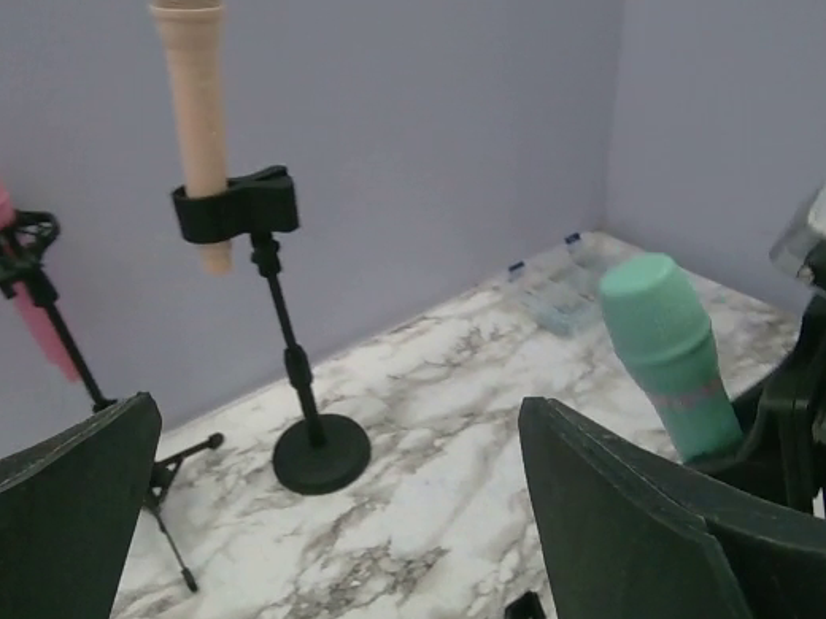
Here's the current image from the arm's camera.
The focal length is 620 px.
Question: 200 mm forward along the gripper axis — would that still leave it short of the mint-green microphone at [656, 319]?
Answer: no

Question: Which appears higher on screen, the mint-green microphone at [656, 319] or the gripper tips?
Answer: the mint-green microphone at [656, 319]

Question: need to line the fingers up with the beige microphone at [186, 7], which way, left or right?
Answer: left

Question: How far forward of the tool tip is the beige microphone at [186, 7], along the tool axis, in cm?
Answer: about 34.7 cm

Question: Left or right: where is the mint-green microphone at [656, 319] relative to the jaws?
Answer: right

